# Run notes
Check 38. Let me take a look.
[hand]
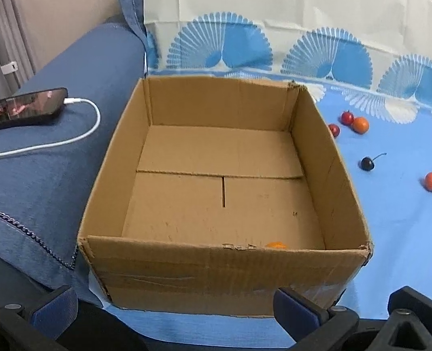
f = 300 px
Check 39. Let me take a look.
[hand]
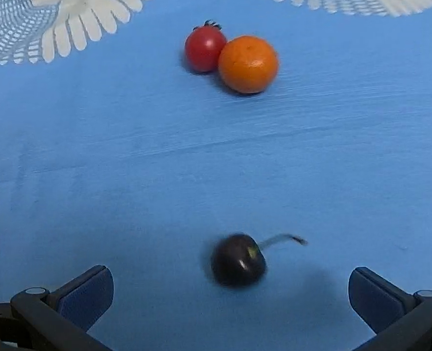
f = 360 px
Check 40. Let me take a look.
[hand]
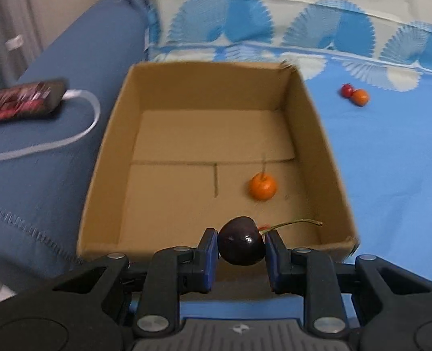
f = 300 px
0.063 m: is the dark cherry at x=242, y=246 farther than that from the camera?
yes
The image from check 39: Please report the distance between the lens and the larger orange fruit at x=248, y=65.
0.218 m
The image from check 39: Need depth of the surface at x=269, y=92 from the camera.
0.235 m
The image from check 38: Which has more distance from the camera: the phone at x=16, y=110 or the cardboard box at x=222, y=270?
the phone
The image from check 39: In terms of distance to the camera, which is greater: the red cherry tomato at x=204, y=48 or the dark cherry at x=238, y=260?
the red cherry tomato
